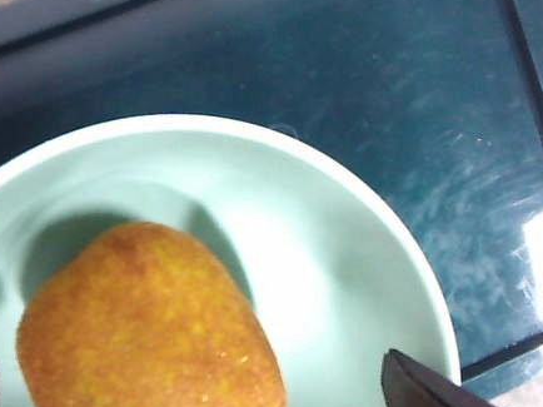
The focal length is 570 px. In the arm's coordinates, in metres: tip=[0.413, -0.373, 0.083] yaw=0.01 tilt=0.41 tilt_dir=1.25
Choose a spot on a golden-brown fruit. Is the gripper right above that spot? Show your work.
Golden-brown fruit: at (148, 362)
Going straight down, the gripper lands at: (196, 368)
Gap right in the picture ≈ -0.011 m
Gap up in the picture ≈ 0.001 m
Picture right, in the arm's axes = (cos(yaw), sin(yaw)) = (cos(0.01), sin(0.01)) = (1.000, 0.010)
Picture up, in the arm's axes = (-sin(yaw), cos(yaw)) = (-0.010, 1.000)
Move = gap right · picture right + gap up · picture up = -0.011 · (1.000, 0.010) + 0.001 · (-0.010, 1.000) = (-0.011, 0.001) m
Goal = tip + move = (0.413, -0.373) + (-0.011, 0.001) = (0.402, -0.372) m
Length of the move = √((-0.011)² + 0.001²) = 0.011 m
Lined up (within 0.02 m)? 0.011 < 0.02, so yes
